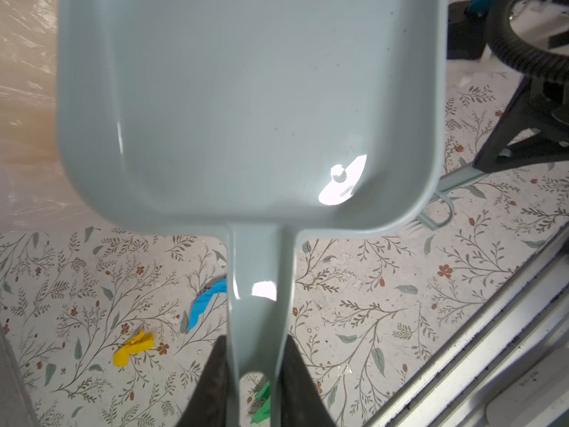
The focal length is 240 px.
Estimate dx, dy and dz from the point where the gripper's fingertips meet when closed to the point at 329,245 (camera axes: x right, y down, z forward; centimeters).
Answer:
(8.0, -0.3, 29.5)

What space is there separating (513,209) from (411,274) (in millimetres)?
169

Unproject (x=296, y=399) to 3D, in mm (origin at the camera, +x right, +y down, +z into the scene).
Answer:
(3, 47, 65)

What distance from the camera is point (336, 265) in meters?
0.381

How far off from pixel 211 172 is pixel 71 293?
1.618 ft

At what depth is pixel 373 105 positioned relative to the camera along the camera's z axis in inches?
3.71

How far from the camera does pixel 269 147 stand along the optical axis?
90 mm

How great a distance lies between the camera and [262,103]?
87 millimetres

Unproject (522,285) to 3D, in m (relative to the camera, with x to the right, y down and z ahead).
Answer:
(0.314, 0.090, 0.367)

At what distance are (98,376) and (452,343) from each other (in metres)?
0.533

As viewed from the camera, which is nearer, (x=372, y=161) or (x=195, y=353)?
(x=372, y=161)

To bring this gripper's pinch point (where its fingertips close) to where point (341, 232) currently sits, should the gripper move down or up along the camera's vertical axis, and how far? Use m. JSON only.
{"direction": "up", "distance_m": 0.045}

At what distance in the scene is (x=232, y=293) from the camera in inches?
2.86

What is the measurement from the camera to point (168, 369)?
14.00 inches

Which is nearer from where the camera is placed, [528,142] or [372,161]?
[372,161]

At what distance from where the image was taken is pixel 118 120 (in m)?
0.077

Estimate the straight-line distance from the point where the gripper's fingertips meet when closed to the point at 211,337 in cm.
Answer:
31.8

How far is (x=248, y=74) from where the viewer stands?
0.279ft

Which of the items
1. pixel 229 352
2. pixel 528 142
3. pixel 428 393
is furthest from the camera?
pixel 428 393

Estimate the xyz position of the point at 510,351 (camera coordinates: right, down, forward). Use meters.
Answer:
(0.287, 0.165, 0.351)

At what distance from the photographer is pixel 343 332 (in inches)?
14.17

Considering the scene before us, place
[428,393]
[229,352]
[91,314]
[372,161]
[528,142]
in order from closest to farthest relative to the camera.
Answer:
[229,352] → [372,161] → [528,142] → [428,393] → [91,314]

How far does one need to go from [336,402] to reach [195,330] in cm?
22.5

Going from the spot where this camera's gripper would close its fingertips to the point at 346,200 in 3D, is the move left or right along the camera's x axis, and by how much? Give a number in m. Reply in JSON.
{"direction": "right", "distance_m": 0.036}

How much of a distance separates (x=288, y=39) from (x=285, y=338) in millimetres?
97

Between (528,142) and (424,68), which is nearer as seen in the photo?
(424,68)

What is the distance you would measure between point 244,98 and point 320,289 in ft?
1.083
